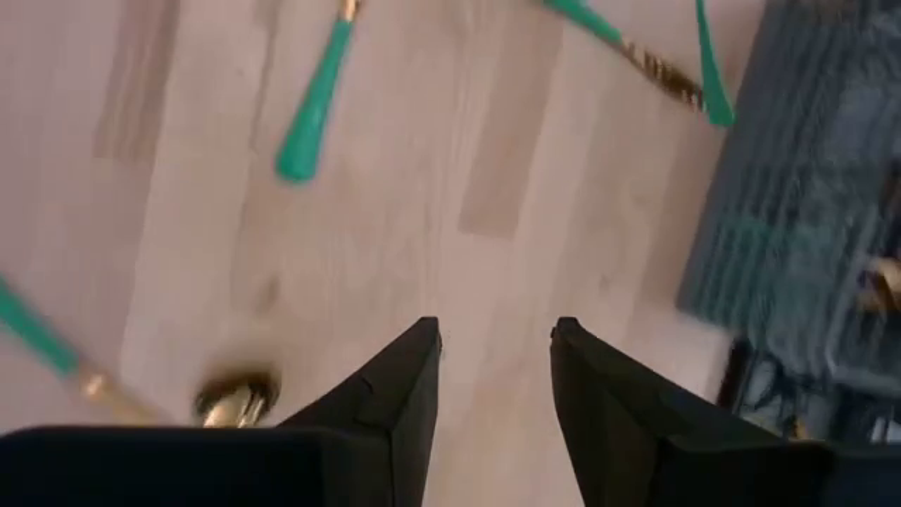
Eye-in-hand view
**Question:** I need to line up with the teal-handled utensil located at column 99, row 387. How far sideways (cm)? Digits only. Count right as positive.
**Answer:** -20.4

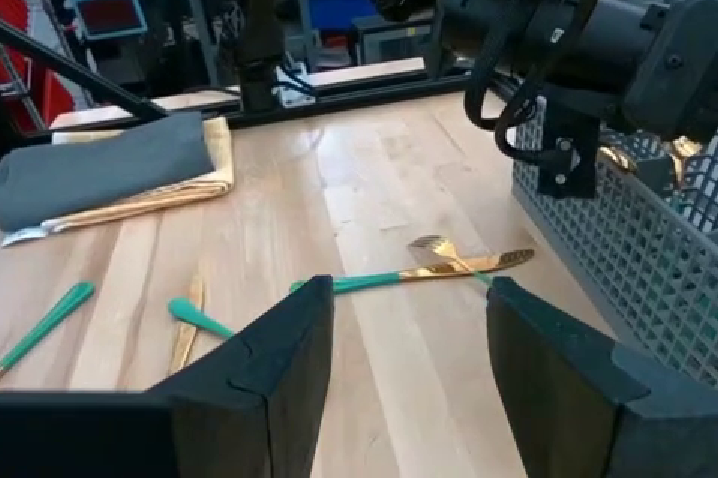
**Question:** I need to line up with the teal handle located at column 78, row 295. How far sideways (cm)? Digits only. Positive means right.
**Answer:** -28.1

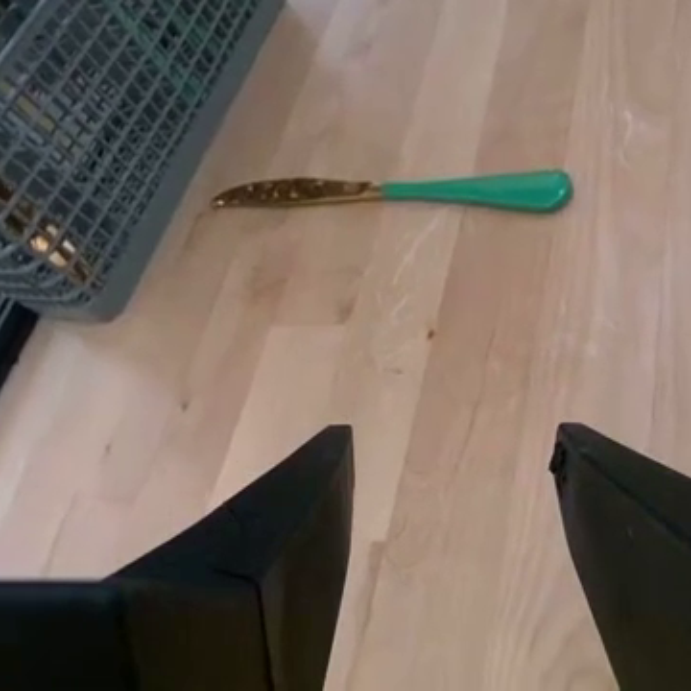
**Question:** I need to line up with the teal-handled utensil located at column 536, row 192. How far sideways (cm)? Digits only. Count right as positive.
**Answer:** 5.4

